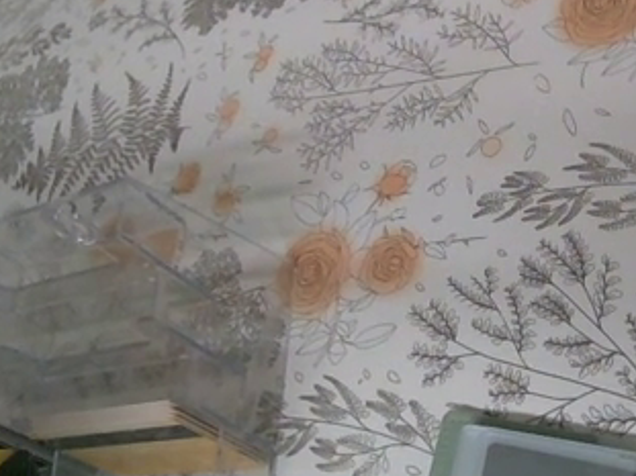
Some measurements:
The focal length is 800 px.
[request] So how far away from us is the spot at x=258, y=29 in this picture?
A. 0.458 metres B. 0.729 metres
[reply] A. 0.458 metres
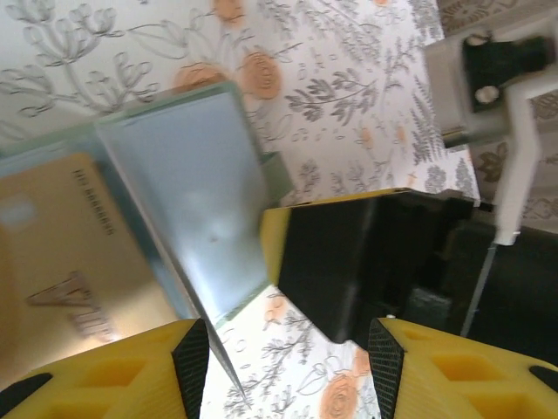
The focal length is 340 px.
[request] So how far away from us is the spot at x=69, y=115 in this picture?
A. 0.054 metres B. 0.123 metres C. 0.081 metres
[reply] B. 0.123 metres
